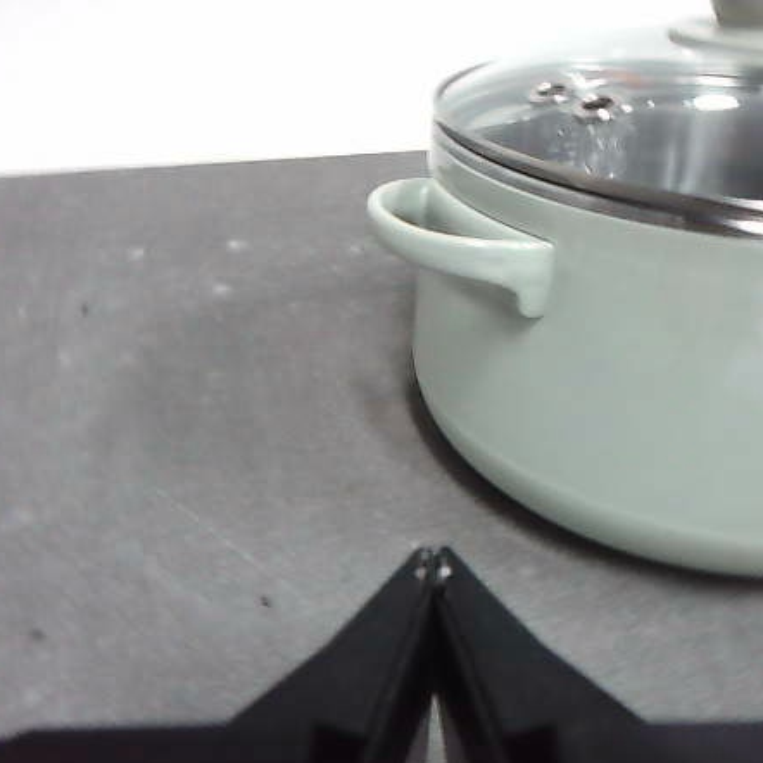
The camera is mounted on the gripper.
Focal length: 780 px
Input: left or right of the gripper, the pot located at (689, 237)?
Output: Right, as far as I can tell.
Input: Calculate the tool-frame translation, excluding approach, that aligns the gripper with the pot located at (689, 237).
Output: Move 2.7 inches to the right and 1.7 inches up.
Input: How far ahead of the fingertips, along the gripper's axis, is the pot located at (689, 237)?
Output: It's 3.9 inches.
